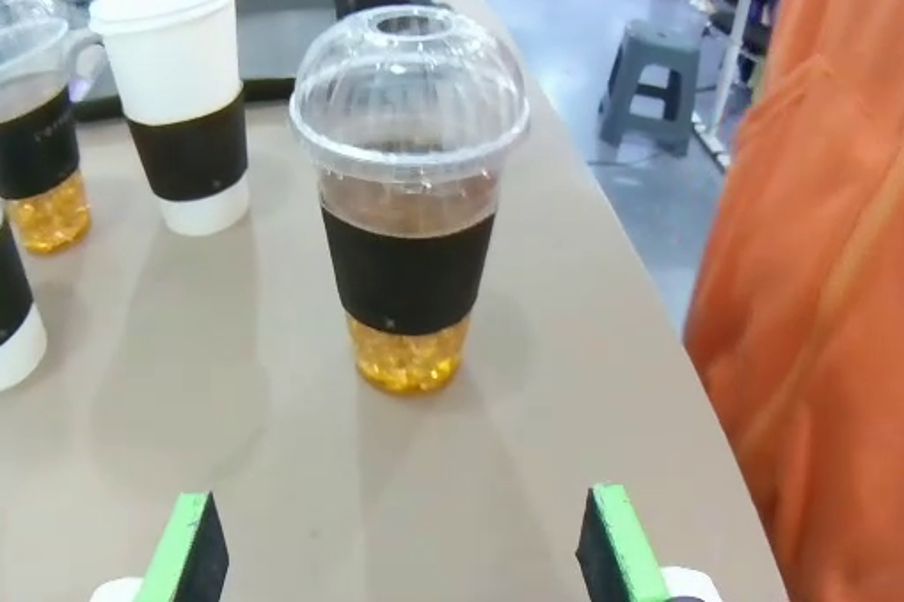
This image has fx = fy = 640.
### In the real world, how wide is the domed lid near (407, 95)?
about 8.3 cm

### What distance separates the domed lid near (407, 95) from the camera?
about 20.2 cm

